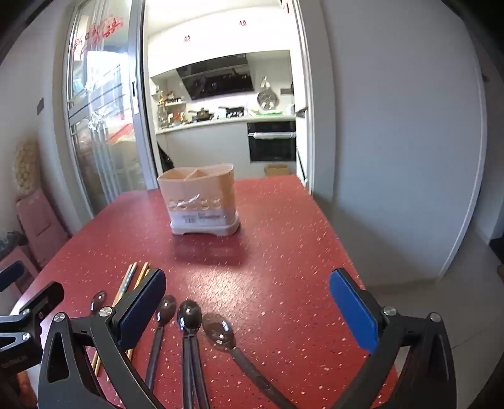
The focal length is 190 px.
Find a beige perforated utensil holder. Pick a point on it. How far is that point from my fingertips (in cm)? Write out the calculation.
Where the fingertips would meet: pixel (248, 268), depth ≈ 12.9 cm
Beige perforated utensil holder: pixel (198, 196), depth ≈ 36.1 cm
Ahead = object depth - fingertip depth = 36.1 - 12.9 = 23.2 cm
Right of the fingertips ≈ -9.3 cm
Down from the fingertips ≈ -7.1 cm
Total distance = √(ahead² + right² + down²) = √(23.2² + (-9.3)² + (-7.1)²) = 26.0 cm
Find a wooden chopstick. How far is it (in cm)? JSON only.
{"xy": [128, 276], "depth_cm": 29.1}
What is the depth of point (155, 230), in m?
0.440
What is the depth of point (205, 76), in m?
2.046
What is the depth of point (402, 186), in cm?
48.7
